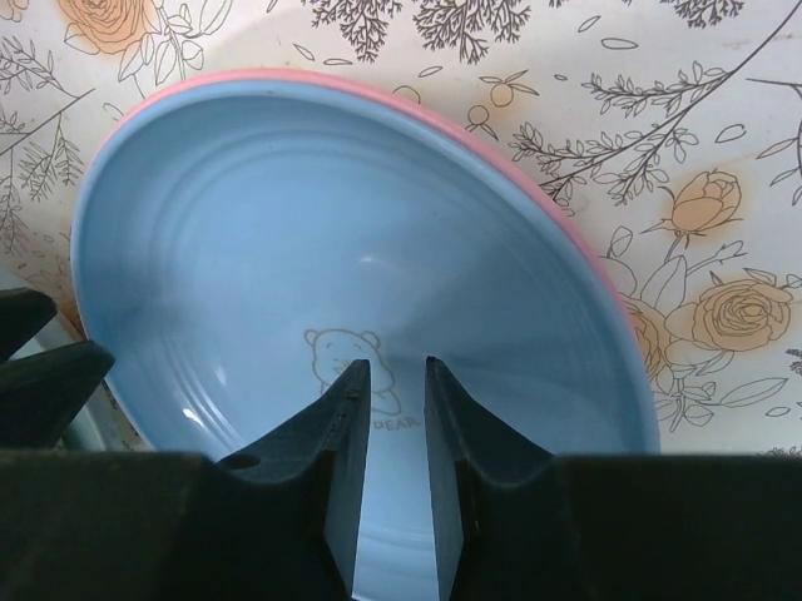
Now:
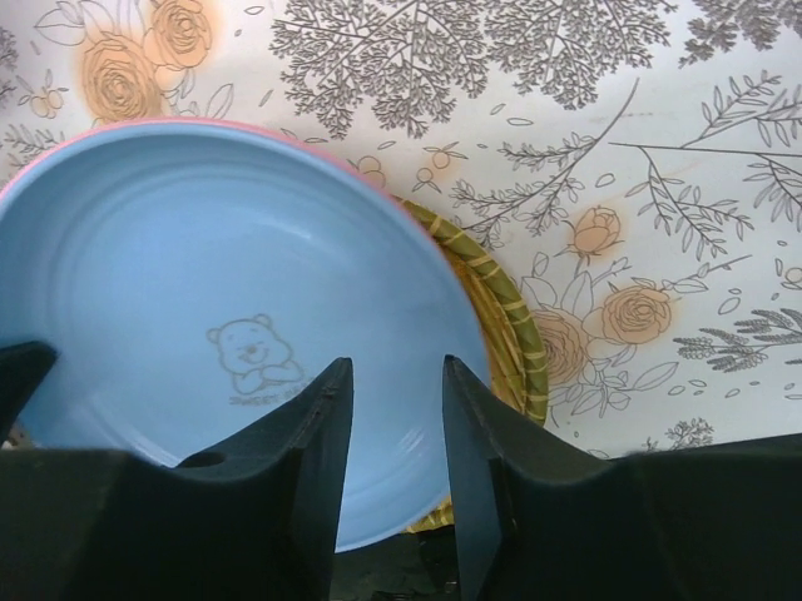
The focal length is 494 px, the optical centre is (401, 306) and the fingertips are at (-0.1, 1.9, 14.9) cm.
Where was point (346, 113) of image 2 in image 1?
[378, 24]
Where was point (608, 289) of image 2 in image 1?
[708, 281]
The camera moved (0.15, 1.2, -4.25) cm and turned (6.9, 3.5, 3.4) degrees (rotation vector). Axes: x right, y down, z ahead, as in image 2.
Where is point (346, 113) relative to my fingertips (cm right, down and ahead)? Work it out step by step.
In image 1: (378, 24)
Lens distortion: small, but the point shifts too little to triangulate reliably
Estimated depth ≈ 19.7 cm
Right of the camera = (x − centre x) × depth ÷ focal length = (346 − 401) × 19.7 ÷ 494 = -2.2 cm
Down from the camera = (y − centre y) × depth ÷ focal length = (113 − 306) × 19.7 ÷ 494 = -7.7 cm
Offset = (right, down, depth) − fingertips = (-2.2, -7.7, 19.7) − (-0.1, 1.9, 14.9) = (-2.1, -9.6, 4.8) cm
Between the fingers? no
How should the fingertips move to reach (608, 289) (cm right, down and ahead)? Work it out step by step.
In image 1: (708, 281)
Lens distortion: small
Corrected for the turn = (708, 281) rotated by (-6.9, -3.5, -3.4) degrees = (667, 324)
Parallax in x = 667 − 608 = 59 px
Pixels from centre = 667 − 401 = 266 px
Depth = (focal length × move right − pixels from centre × move ahead) ÷ parallax = (494 × 0.15 − 266 × (-4.25)) ÷ 59 = (74.1 − (-1130.5)) ÷ 59 = 1204.6 ÷ 59 = 20.4 cm
Right of the camera = (x − centre x) × depth ÷ focal length = (608 − 401) × 20.4 ÷ 494 = 8.5 cm
Down from the camera = (y − centre y) × depth ÷ focal length = (289 − 306) × 20.4 ÷ 494 = -0.7 cm
Offset = (right, down, depth) − fingertips = (8.5, -0.7, 20.4) − (-0.1, 1.9, 14.9) = (8.6, -2.6, 5.5) cm
Between the fingers? no
